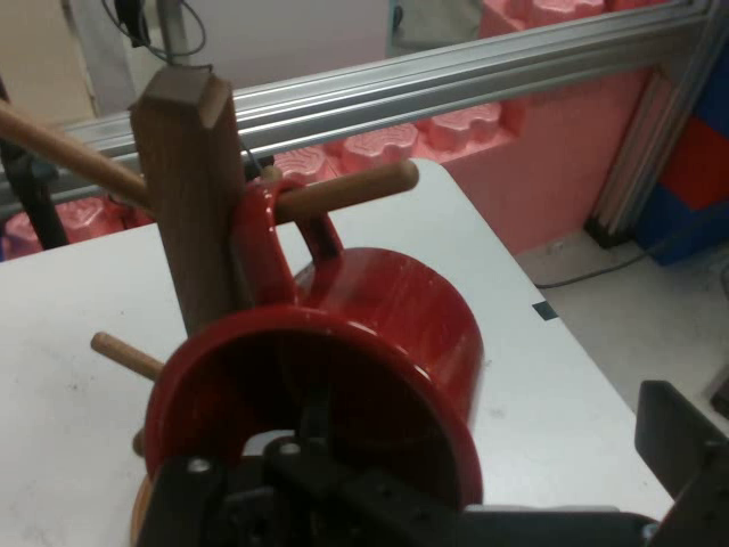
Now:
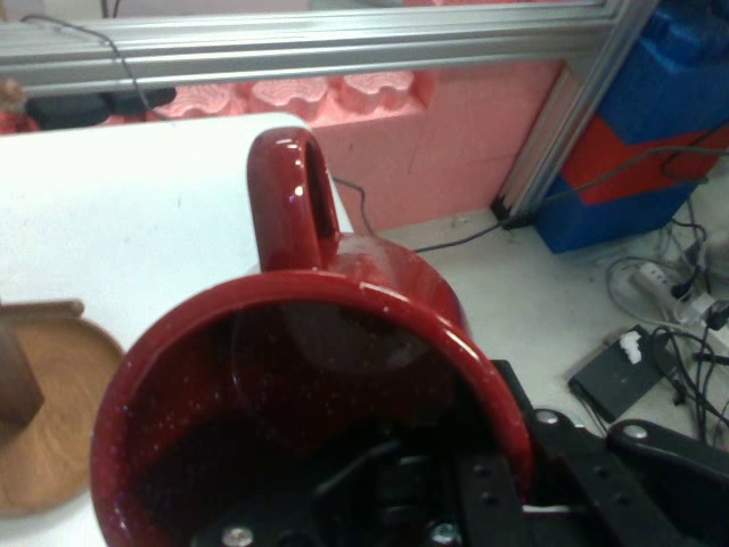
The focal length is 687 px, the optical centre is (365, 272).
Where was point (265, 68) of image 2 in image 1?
[368, 120]
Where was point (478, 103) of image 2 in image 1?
[569, 122]
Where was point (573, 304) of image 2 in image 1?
[695, 317]
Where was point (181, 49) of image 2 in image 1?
[287, 114]
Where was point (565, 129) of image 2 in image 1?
[661, 135]
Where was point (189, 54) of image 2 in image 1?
[295, 117]
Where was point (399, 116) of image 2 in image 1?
[490, 149]
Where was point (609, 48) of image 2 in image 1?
[703, 45]
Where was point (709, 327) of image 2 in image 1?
out of view
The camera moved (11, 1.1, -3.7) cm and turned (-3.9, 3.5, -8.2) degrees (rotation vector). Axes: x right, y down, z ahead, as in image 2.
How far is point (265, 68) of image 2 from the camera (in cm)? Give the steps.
In image 1: (368, 120)
Lens distortion: small
Corrected for the turn = (368, 120) rotated by (3.9, -3.5, 8.2) degrees = (351, 69)
Parallax in x = 351 - 265 = 86 px
Pixels from centre = 351 - 365 = -14 px
Depth = (focal length * move right - pixels from centre * move ahead) / parallax = (687 * 11 - (-14) * (-3.7)) / 86 = (7557 - 51.8) / 86 = 7505.2 / 86 = 87.3 cm
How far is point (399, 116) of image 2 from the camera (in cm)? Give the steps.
In image 1: (490, 149)
Lens distortion: small
Corrected for the turn = (490, 149) rotated by (3.9, -3.5, 8.2) degrees = (468, 118)
Parallax in x = 468 - 399 = 69 px
Pixels from centre = 468 - 365 = 103 px
Depth = (focal length * move right - pixels from centre * move ahead) / parallax = (687 * 11 - 103 * (-3.7)) / 69 = (7557 - (-381.1)) / 69 = 7938.1 / 69 = 115.0 cm
